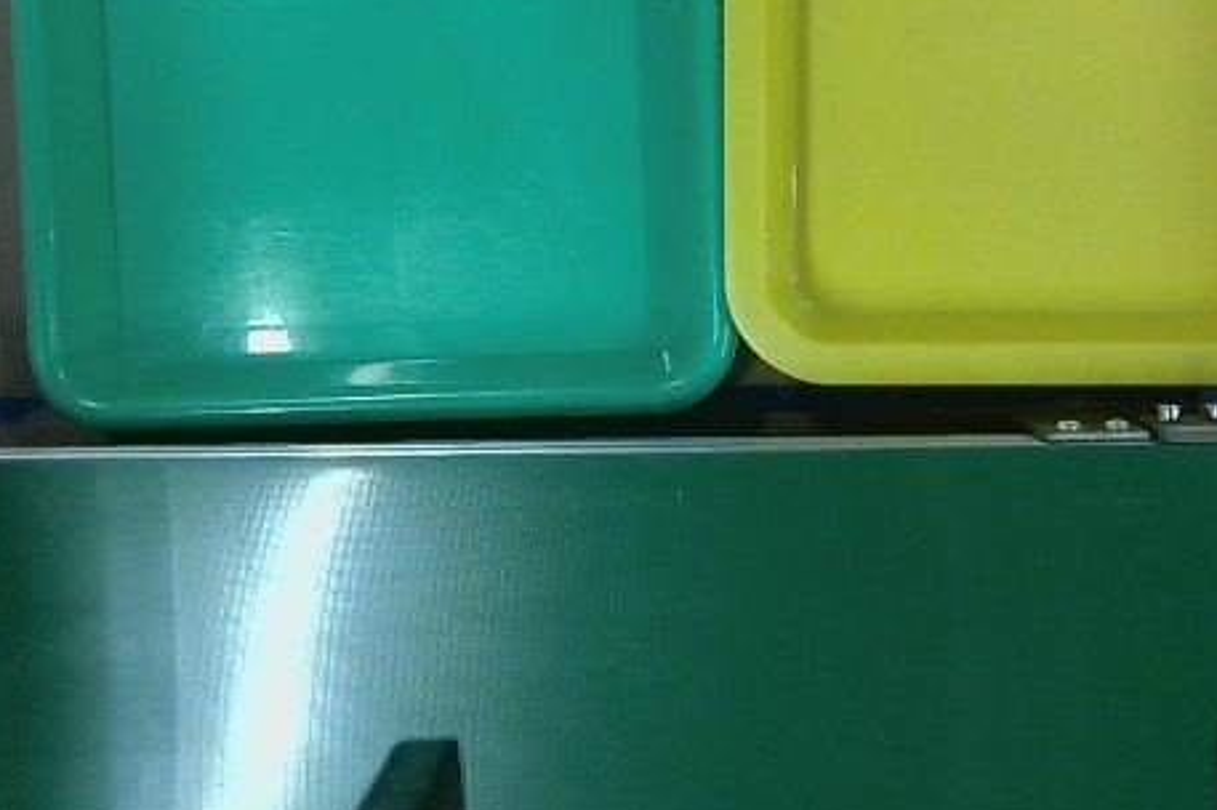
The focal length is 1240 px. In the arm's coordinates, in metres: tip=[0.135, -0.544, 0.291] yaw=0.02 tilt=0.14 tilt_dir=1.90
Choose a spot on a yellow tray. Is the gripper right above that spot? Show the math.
Yellow tray: at (1106, 22)
Going straight down, the gripper lands at: (814, 515)
Error right in the image ≈ 0.108 m
Error up in the image ≈ 0.165 m
Image right, in the arm's axes = (cos(yaw), sin(yaw)) = (cos(0.02), sin(0.02)) = (1.000, 0.020)
Image up, in the arm's axes = (-sin(yaw), cos(yaw)) = (-0.020, 1.000)
Move = error right × image right + error up × image up = 0.108 × (1.000, 0.020) + 0.165 × (-0.020, 1.000) = (0.105, 0.167) m
New position = tip + move = (0.135, -0.544) + (0.105, 0.167) = (0.240, -0.377) m
Length of the move = √(0.105² + 0.167²) = 0.197 m
Lined up (within 0.02 m)? 0.197 ≥ 0.02, so no
